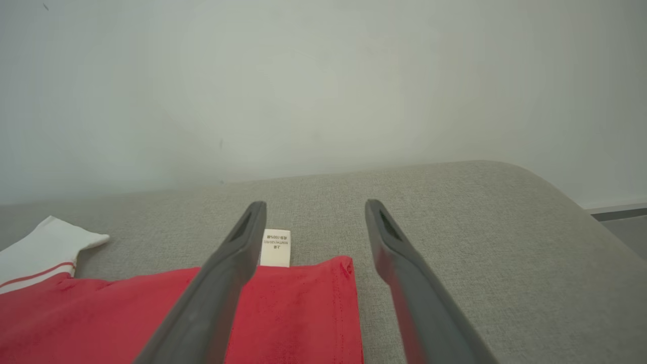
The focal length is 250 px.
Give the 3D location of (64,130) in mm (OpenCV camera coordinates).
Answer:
(-472, -126, 428)

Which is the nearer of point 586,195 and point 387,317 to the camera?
point 387,317

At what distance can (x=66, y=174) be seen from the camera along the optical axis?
481 mm

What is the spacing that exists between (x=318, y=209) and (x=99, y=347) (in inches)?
8.56

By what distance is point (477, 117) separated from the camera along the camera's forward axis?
0.441 meters

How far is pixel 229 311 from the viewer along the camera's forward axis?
7.0 centimetres

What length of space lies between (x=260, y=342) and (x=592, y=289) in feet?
0.879

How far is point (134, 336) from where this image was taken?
17.7 centimetres

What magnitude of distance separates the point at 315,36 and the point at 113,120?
0.375m

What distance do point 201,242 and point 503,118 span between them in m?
0.527

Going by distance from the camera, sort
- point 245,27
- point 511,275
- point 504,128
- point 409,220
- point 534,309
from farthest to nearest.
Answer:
point 504,128
point 245,27
point 409,220
point 511,275
point 534,309

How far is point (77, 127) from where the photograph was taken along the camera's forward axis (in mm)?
425

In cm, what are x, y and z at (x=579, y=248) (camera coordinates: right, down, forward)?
(24.2, 4.7, 22.5)

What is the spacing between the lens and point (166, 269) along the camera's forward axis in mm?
229

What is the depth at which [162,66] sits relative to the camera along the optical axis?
1.234 feet

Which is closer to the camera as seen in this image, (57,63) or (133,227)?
(133,227)

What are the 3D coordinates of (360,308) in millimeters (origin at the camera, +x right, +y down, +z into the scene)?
(28, 84, 190)

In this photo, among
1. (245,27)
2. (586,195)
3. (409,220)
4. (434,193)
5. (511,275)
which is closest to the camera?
(511,275)

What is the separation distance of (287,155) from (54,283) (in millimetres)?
356

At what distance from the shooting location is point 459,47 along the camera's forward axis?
0.373 metres

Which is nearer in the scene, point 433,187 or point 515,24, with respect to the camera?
point 433,187

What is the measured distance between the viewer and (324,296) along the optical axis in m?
0.193

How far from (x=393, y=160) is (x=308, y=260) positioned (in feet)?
1.088
